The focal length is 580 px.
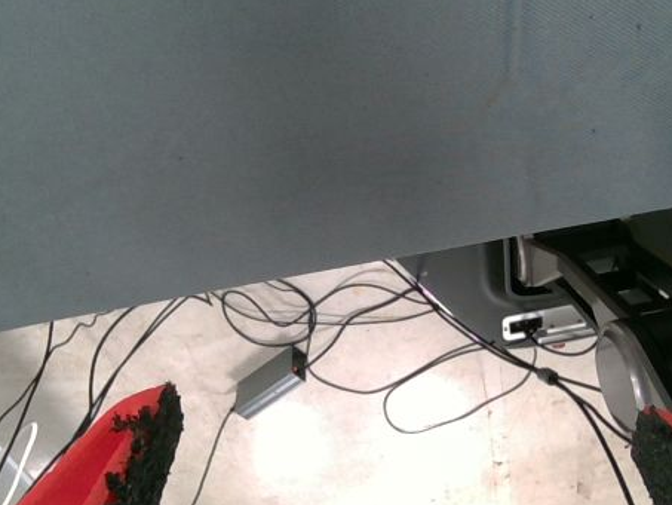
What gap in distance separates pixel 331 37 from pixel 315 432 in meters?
1.561

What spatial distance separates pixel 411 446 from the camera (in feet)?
5.528

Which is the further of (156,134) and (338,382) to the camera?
(338,382)

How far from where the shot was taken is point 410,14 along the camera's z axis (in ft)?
0.641

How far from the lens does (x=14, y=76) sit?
20.1 cm

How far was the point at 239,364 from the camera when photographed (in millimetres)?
1497

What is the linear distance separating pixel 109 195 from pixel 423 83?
12.7 cm

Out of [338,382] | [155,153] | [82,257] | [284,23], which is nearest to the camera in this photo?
[284,23]

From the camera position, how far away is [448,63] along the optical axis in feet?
0.673

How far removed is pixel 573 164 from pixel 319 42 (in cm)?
11.0

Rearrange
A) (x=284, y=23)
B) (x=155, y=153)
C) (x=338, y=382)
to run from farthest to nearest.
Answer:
(x=338, y=382)
(x=155, y=153)
(x=284, y=23)

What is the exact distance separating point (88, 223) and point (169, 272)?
3.8 centimetres

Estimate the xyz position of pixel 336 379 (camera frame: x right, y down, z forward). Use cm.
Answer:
(0.1, 34.0, 153.2)

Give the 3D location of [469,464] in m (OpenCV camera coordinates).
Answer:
(0.412, 0.652, 1.736)

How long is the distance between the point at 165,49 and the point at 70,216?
7.9cm

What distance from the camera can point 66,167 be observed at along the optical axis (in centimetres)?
22.0

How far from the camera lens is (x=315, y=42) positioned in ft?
0.654

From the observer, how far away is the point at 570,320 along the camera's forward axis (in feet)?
3.273

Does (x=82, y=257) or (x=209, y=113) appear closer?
(x=209, y=113)

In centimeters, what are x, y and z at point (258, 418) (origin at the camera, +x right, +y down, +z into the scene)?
(-21.6, 46.4, 160.7)

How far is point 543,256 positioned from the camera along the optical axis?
83.8cm

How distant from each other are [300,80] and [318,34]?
0.055ft

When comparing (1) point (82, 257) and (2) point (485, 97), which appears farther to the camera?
(1) point (82, 257)
